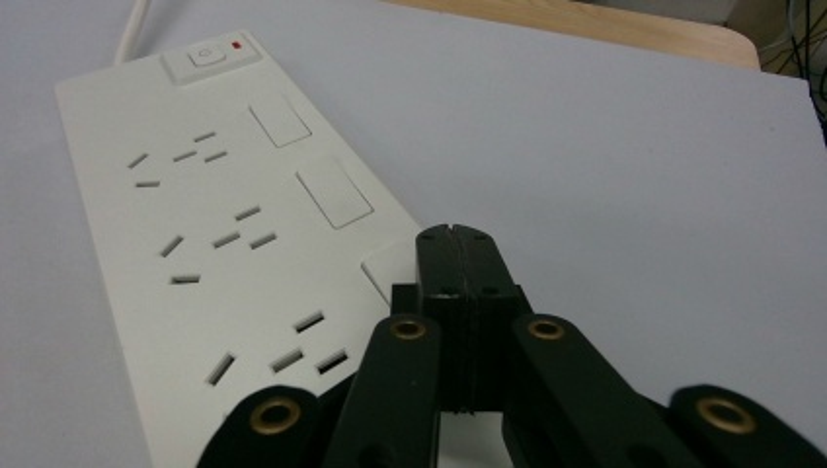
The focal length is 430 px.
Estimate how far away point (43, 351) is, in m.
0.129
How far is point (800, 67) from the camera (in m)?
1.113
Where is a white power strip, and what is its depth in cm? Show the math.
Position in the image: (254, 233)
Endpoints: (103, 278), (395, 200)
Span in the image = √((395 − 103)² + (278 − 200)²) = 302 px
Physical span ≈ 8.6 cm
Depth = focal length × physical span / span in the image = 430 × 8.6 / 302 = 12.2 cm
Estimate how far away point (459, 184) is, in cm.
17.4
